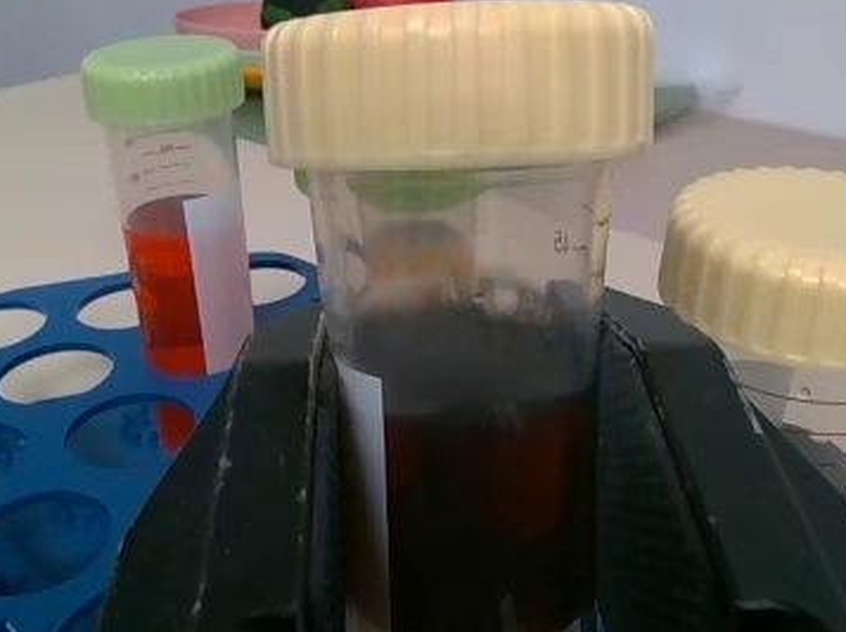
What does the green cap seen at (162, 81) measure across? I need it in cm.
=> roughly 3.3 cm
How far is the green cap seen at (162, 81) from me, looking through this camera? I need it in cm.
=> roughly 20.0 cm
